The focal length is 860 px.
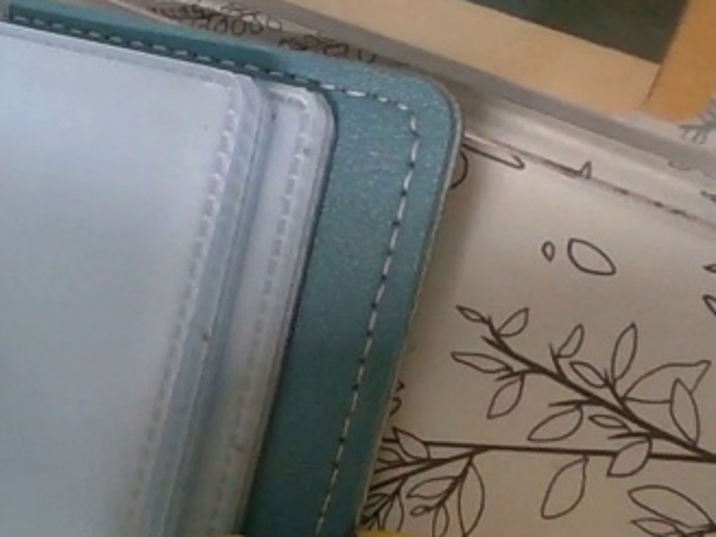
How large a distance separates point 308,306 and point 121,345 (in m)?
0.020

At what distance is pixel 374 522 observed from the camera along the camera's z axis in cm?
9.5

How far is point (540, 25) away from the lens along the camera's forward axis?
0.076 m

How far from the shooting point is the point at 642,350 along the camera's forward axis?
0.288ft

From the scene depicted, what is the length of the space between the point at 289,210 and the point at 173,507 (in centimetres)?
3.4

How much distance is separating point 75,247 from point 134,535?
3.1cm

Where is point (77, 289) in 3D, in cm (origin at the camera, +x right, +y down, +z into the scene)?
(-3.0, 0.2, 9.0)

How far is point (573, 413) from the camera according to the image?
9.0cm

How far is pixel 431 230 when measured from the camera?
86 millimetres

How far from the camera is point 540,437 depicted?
0.090 metres

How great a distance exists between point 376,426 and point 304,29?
4.4cm

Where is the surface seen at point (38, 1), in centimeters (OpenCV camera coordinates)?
(-3.8, -3.2, 9.9)

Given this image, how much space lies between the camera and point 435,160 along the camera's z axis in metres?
0.084

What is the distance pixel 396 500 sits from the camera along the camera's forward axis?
9.4 cm

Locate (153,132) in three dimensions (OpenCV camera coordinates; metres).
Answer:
(-0.021, -0.014, 0.087)

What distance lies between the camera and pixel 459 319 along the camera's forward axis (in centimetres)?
9.2
